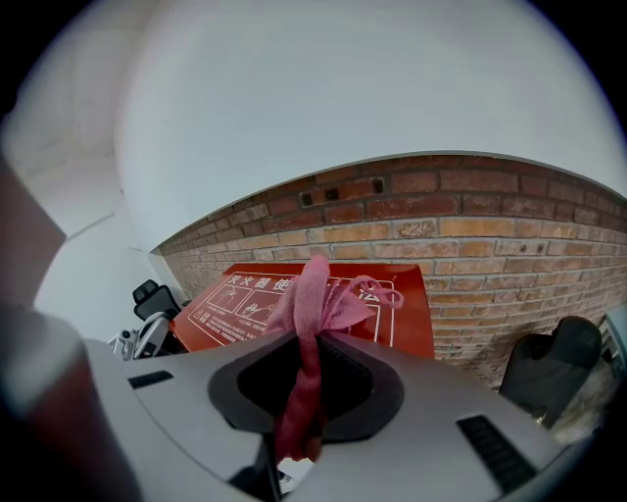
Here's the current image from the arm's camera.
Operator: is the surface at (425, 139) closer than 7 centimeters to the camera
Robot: No
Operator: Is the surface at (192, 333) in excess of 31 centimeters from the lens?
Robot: No
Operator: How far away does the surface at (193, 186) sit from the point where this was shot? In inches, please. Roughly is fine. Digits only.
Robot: 15
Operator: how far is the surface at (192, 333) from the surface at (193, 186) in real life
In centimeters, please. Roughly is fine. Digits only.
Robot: 46
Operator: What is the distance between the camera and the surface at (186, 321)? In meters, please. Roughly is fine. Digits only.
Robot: 0.19
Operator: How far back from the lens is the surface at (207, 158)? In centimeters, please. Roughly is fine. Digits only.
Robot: 31
